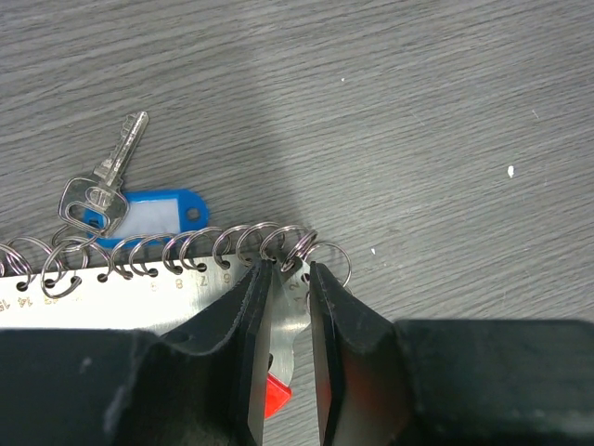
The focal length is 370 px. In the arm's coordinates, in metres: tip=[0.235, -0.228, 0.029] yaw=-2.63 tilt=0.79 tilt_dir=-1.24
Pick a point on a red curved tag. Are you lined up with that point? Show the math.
Red curved tag: pixel (279, 394)
Spot straight below the gripper: (284, 263)
Gap right in the picture ≈ -0.003 m
Gap up in the picture ≈ -0.062 m
Picture right, in the arm's axes = (cos(yaw), sin(yaw)) = (cos(-2.63), sin(-2.63)) = (-0.872, -0.490)
Picture up, in the arm's axes = (-sin(yaw), cos(yaw)) = (0.490, -0.872)
Move = gap right × picture right + gap up × picture up = -0.003 × (-0.872, -0.490) + (-0.062) × (0.490, -0.872) = (-0.028, 0.056) m
Target = tip + move = (0.235, -0.228) + (-0.028, 0.056) = (0.207, -0.172) m
Distance to move = √((-0.028)² + 0.056²) = 0.063 m
Lined up (within 0.02 m)? 0.063 ≥ 0.02, so no
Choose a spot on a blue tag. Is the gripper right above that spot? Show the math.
Blue tag: pixel (176, 211)
Spot straight below the gripper: (284, 263)
Gap right in the picture ≈ -0.045 m
Gap up in the picture ≈ 0.023 m
Picture right, in the arm's axes = (cos(yaw), sin(yaw)) = (cos(-2.63), sin(-2.63)) = (-0.872, -0.490)
Picture up, in the arm's axes = (-sin(yaw), cos(yaw)) = (0.490, -0.872)
Move = gap right × picture right + gap up × picture up = -0.045 × (-0.872, -0.490) + 0.023 × (0.490, -0.872) = (0.051, 0.002) m
Target = tip + move = (0.235, -0.228) + (0.051, 0.002) = (0.286, -0.226) m
Distance to move = √(0.051² + 0.002²) = 0.051 m
Lined up (within 0.02 m)? 0.051 ≥ 0.02, so no
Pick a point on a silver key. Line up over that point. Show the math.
Silver key: pixel (96, 192)
Spot straight below the gripper: (284, 263)
Gap right in the picture ≈ -0.077 m
Gap up in the picture ≈ 0.031 m
Picture right, in the arm's axes = (cos(yaw), sin(yaw)) = (cos(-2.63), sin(-2.63)) = (-0.872, -0.490)
Picture up, in the arm's axes = (-sin(yaw), cos(yaw)) = (0.490, -0.872)
Move = gap right × picture right + gap up × picture up = -0.077 × (-0.872, -0.490) + 0.031 × (0.490, -0.872) = (0.082, 0.011) m
Target = tip + move = (0.235, -0.228) + (0.082, 0.011) = (0.317, -0.217) m
Distance to move = √(0.082² + 0.011²) = 0.083 m
Lined up before the move (within 0.02 m)? 0.083 ≥ 0.02, so no
